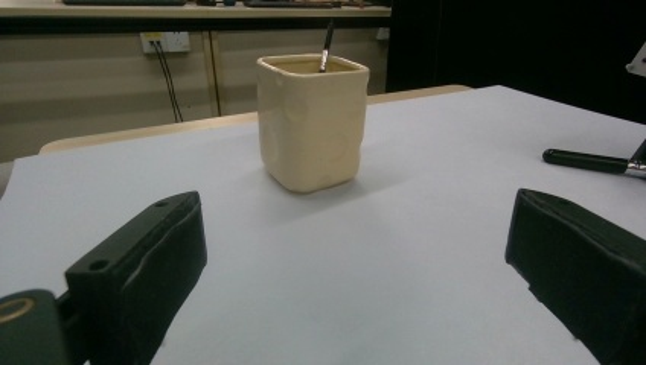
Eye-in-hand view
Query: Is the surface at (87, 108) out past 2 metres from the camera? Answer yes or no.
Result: No
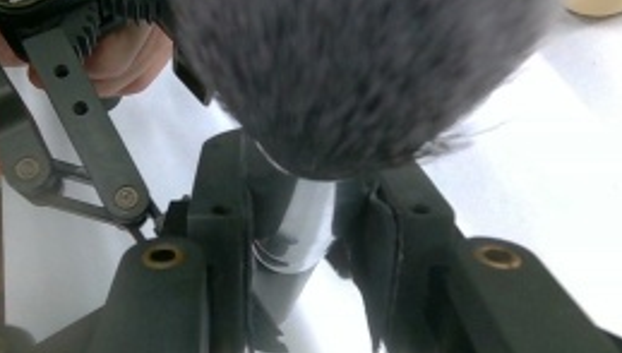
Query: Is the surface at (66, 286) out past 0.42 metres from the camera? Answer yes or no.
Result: No
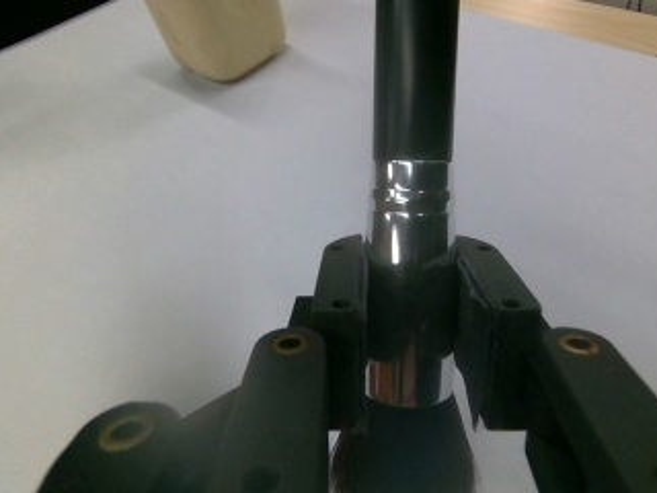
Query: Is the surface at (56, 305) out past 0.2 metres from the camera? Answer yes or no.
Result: Yes
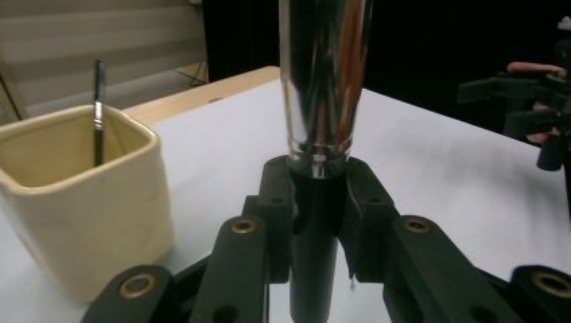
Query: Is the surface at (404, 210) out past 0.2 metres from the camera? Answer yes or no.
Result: Yes
